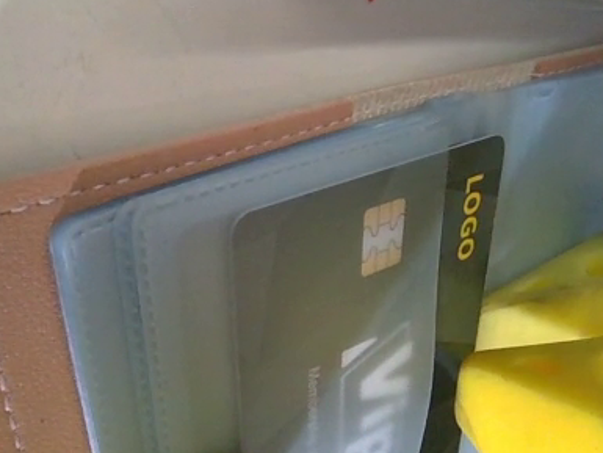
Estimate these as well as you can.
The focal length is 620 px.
(1) Give me the range from the camera to point (323, 355).
Solution: 95mm
(2) Which is further off, point (450, 61) or point (75, 97)?
Solution: Point (450, 61)
(3) How far is point (484, 204) from me, looking through this camera?
Solution: 111mm
(4) dist point (323, 355) to point (157, 41)?
Solution: 52mm
(5) Is point (157, 41) less than 110mm out from the lens? True or false?
Solution: True
